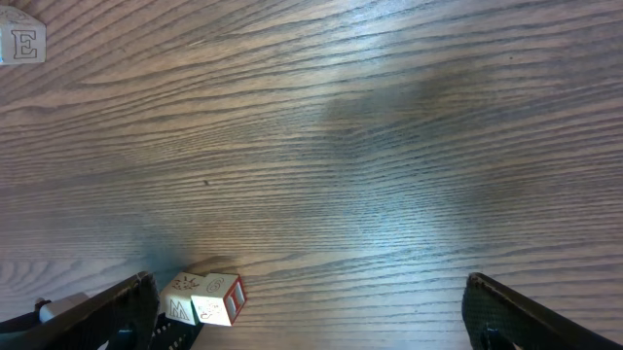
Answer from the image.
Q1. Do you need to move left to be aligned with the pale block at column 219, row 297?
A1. yes

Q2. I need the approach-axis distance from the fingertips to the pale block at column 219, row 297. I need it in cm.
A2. 11.5 centimetres

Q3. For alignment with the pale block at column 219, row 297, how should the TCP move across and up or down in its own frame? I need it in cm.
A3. left: 7.2 centimetres and down: 12.2 centimetres

